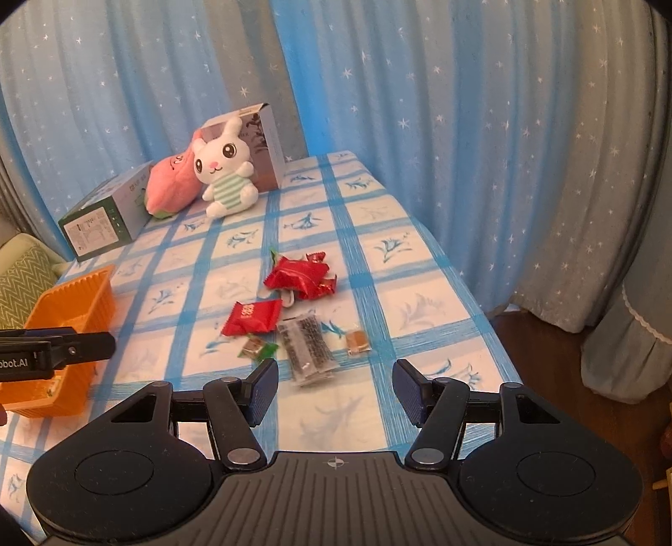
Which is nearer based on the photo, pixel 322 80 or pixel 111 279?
pixel 111 279

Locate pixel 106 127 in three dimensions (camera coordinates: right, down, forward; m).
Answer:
(-0.761, -0.545, 0.733)

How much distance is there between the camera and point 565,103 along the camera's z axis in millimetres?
598

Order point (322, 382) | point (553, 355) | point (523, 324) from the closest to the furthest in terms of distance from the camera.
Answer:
point (322, 382) < point (553, 355) < point (523, 324)

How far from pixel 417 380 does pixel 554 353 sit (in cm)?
131.5

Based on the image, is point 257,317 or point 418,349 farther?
point 257,317

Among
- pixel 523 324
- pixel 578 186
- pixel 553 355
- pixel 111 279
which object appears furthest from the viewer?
pixel 523 324

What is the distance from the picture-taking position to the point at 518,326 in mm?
1182

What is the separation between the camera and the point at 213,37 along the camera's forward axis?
1.803 feet

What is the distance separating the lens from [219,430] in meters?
0.066

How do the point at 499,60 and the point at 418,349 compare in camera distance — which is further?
the point at 499,60

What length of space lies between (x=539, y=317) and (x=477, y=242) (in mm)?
524

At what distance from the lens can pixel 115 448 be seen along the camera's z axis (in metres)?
0.050

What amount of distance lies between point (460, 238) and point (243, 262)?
0.724m

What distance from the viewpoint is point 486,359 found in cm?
27.7

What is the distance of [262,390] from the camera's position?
104mm

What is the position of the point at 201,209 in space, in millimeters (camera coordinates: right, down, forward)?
(-308, -188, 668)

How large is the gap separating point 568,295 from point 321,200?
1060 millimetres

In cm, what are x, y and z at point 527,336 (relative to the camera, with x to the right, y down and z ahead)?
(81.3, 19.2, 113.9)

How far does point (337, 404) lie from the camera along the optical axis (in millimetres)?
275

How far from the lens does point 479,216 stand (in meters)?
0.895

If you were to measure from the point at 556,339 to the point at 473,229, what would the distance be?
2.185 ft

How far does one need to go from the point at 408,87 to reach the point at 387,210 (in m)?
0.419
